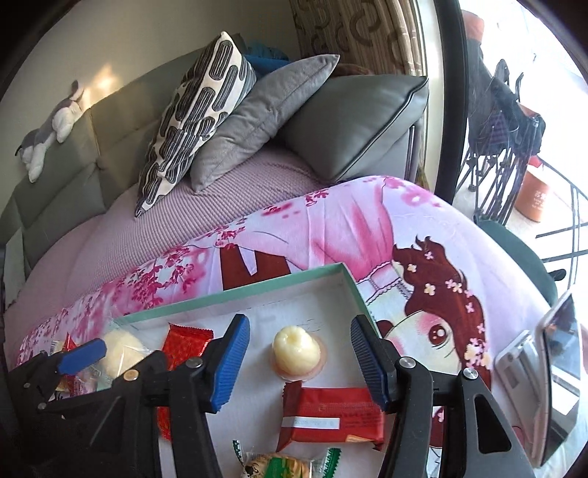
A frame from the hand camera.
Find the distance between the jelly cup seen at (x=296, y=353) and the camera. A rough figure will do. -> 15cm
From the camera, how far is the red patterned packet seen at (x=186, y=346)? A rough figure will do. -> 19cm
In the actual world, the dark red packet seen at (x=331, y=416) is how far from the red patterned packet seen at (x=186, y=346)? A rough figure will do. -> 15cm
I need to know: is the spot at pixel (x=316, y=426) nearer the camera than the spot at pixel (x=246, y=88) is? -> Yes
Between the dark red packet seen at (x=331, y=416) and the spot at pixel (x=132, y=209), which is at greater depth? -> The spot at pixel (x=132, y=209)
